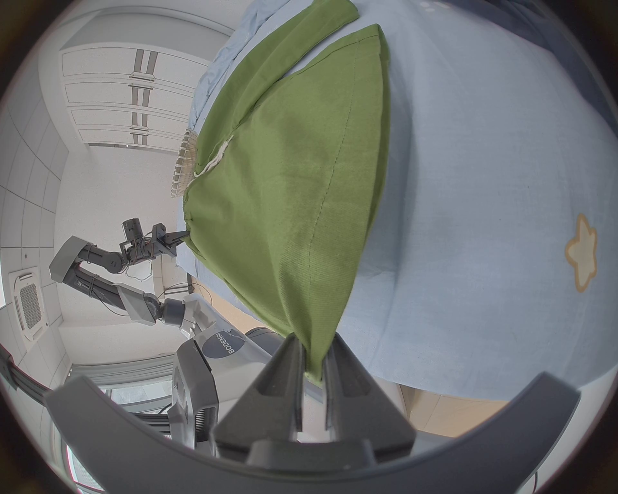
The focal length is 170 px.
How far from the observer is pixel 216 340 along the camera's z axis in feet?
0.82

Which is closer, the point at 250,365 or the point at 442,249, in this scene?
the point at 442,249

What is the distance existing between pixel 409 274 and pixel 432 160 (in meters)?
0.07

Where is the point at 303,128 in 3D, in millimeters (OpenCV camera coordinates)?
(-4, -95, 116)

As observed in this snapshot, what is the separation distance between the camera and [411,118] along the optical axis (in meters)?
0.08

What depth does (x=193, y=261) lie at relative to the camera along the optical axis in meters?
0.50

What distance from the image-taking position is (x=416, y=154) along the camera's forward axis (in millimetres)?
84

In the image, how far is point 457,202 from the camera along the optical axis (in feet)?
0.23

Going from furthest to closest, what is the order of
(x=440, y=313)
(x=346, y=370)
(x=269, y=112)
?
(x=269, y=112), (x=440, y=313), (x=346, y=370)

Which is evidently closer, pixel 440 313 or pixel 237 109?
pixel 440 313

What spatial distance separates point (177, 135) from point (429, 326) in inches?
102.04

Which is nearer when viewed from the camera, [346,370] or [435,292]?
[346,370]

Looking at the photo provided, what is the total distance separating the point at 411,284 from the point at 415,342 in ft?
0.12

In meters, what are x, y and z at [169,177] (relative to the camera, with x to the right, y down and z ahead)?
(-2.102, -1.057, 1.958)

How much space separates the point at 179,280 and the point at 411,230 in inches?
153.17

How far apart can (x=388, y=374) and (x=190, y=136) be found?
72.4 centimetres

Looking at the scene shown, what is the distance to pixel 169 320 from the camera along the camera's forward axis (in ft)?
1.27

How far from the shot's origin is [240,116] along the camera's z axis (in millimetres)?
222

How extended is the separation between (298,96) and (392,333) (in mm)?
211

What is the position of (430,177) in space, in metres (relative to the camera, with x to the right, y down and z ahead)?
(0.072, -0.041, 0.080)

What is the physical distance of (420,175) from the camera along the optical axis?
84 millimetres

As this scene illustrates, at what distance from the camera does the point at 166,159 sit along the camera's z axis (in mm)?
1784

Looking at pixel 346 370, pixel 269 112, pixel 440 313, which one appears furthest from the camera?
pixel 269 112
